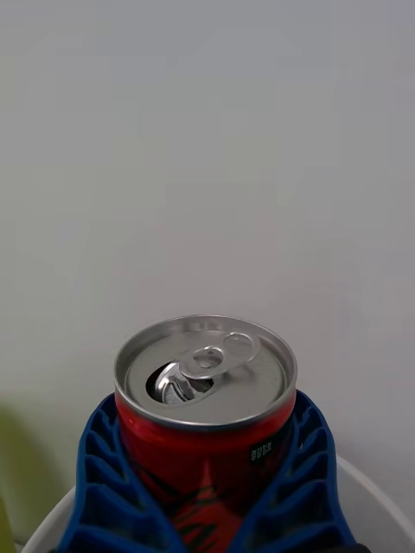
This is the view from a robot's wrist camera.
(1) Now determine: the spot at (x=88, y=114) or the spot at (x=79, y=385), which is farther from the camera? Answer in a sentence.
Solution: The spot at (x=79, y=385) is deeper.
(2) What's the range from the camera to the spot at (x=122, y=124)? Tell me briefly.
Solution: Close to 19 centimeters.
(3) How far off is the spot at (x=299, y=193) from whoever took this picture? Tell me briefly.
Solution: Around 18 centimeters.
